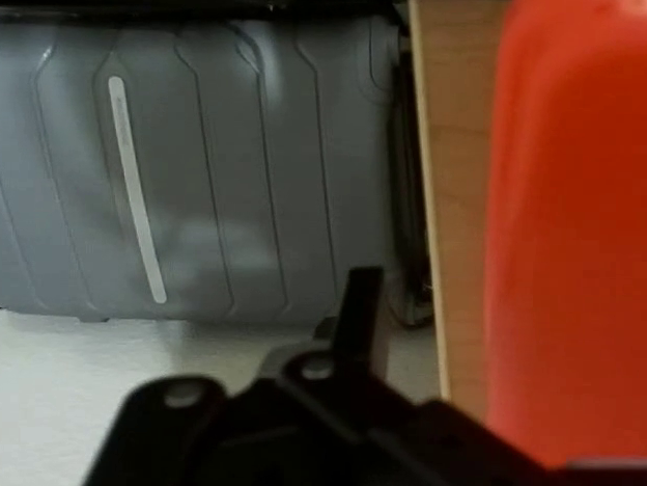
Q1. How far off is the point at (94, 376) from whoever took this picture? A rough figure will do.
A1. I'd say 95 centimetres.

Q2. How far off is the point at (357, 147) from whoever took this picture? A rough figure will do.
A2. I'd say 82 centimetres.

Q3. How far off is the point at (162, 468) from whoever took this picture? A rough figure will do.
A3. I'd say 10 centimetres.

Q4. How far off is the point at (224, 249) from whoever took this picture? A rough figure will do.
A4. I'd say 88 centimetres.

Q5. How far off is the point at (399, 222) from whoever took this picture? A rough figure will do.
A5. I'd say 87 centimetres.

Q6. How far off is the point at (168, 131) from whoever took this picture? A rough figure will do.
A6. I'd say 83 centimetres.

